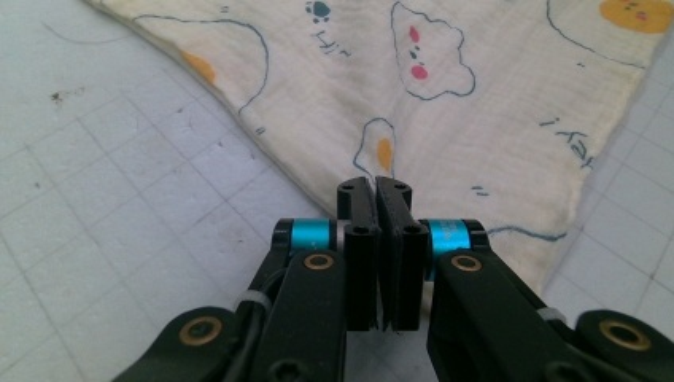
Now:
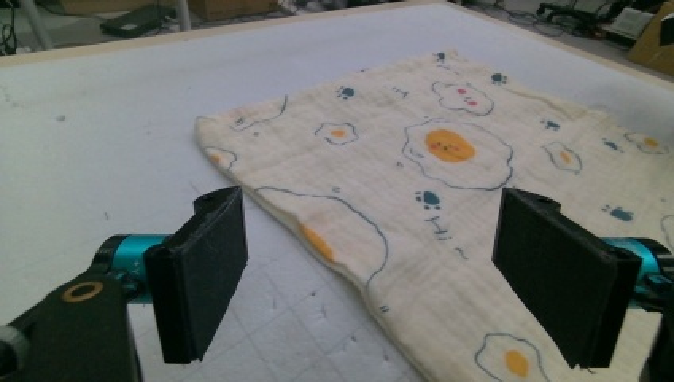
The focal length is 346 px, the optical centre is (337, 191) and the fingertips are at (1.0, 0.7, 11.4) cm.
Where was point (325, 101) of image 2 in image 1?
out of view
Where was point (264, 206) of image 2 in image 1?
[145, 36]
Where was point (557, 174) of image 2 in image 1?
out of view
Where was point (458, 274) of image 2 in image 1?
[347, 87]
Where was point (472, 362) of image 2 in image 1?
[351, 164]
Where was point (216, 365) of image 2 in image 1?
[73, 181]
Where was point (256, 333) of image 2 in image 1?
[116, 151]
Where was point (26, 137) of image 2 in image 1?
out of view
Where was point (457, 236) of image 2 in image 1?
[344, 48]
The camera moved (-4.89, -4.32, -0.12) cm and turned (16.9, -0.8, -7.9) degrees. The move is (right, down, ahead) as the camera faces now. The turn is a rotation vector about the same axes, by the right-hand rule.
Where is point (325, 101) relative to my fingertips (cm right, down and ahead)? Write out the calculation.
Match in image 1: out of view, so can't triangulate
Estimated depth ≈ 27.3 cm
Right of the camera = (x − centre x) × depth / focal length = (325 − 337) × 27.3 / 346 = -0.9 cm
Down from the camera = (y − centre y) × depth / focal length = (101 − 191) × 27.3 / 346 = -7.1 cm
From the fingertips = (right, down, depth) − fingertips = (-0.9, -7.1, 27.3) − (1.0, 0.7, 11.4) = (-1.9, -7.8, 15.9) cm
Would the fingertips close on that exact spot? no
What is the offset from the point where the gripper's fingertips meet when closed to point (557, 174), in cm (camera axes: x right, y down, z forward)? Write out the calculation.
Match in image 1: out of view, so can't triangulate
Estimated depth ≈ 23.5 cm
Right of the camera ≈ 15.1 cm
Down from the camera ≈ -1.2 cm
From the fingertips = (right, down, depth) − fingertips = (15.1, -1.2, 23.5) − (1.0, 0.7, 11.4) = (14.1, -1.9, 12.1) cm
Would the fingertips close on that exact spot? no
